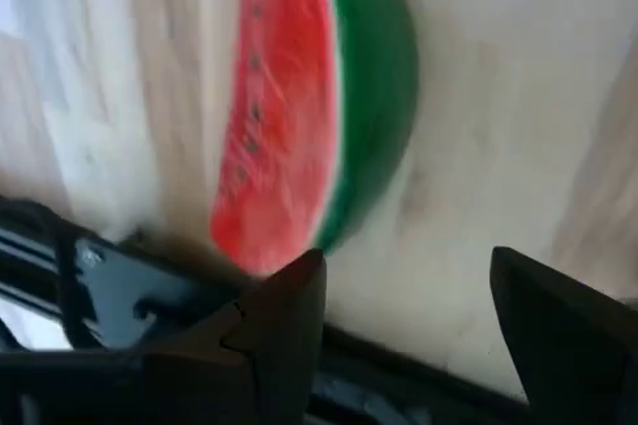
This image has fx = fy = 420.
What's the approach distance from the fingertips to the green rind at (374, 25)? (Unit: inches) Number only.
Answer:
1.2
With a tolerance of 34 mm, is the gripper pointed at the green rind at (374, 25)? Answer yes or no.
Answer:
No.
